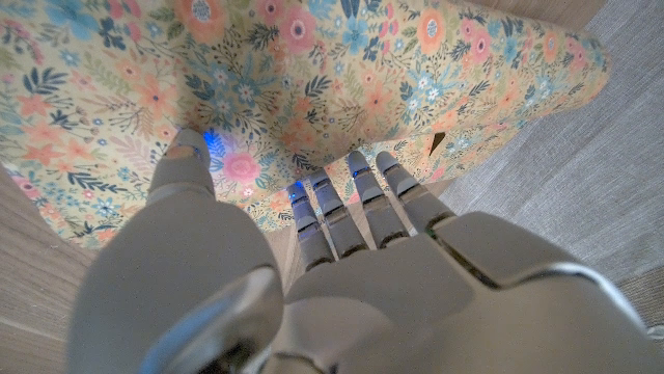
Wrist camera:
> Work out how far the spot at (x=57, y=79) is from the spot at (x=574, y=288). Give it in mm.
176
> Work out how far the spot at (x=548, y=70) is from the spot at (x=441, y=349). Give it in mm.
233
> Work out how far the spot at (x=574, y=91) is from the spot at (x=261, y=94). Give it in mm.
275
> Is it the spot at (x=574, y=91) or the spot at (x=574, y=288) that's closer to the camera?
spot at (x=574, y=288)
